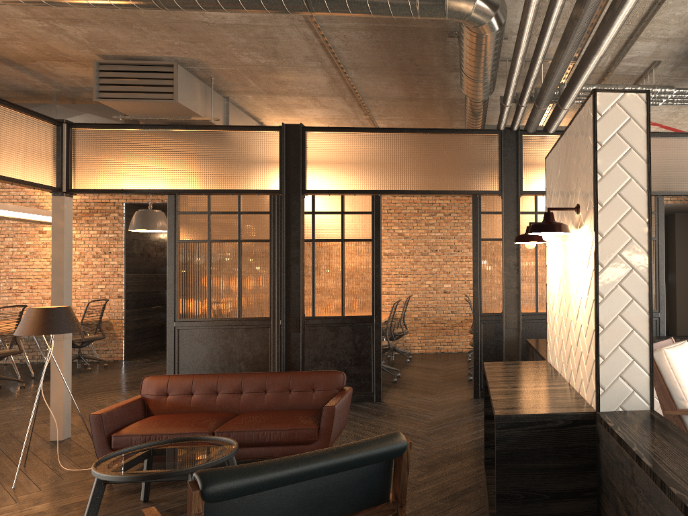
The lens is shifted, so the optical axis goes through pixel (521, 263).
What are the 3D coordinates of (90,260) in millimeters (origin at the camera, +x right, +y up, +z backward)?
(-7179, 55, -9312)

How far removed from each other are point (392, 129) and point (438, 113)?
38.1 inches

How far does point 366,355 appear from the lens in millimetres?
6107

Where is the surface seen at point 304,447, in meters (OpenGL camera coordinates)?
(-1.50, -1.27, -3.87)

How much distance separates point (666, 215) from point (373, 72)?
29.4 ft

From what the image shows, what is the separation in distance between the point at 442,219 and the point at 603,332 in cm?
796

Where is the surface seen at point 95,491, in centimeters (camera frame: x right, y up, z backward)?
(-222, -119, -292)

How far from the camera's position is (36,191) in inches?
364

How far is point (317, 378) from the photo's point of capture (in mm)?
4354

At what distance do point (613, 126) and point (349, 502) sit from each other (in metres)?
1.73

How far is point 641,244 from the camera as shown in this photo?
7.37ft

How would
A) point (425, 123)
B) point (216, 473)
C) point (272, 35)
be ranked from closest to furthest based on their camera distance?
point (216, 473) → point (272, 35) → point (425, 123)

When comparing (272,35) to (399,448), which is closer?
(399,448)

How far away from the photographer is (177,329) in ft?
19.4

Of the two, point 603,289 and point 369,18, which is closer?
point 603,289

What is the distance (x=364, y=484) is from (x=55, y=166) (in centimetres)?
466

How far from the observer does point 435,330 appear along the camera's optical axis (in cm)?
986

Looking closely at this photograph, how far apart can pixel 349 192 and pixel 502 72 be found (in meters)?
1.74

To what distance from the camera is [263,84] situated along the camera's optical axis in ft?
16.5

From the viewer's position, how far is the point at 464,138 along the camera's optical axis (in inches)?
205

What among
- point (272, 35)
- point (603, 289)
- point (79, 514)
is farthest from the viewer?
point (272, 35)

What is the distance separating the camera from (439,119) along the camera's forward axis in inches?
244

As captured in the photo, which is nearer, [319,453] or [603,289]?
[319,453]
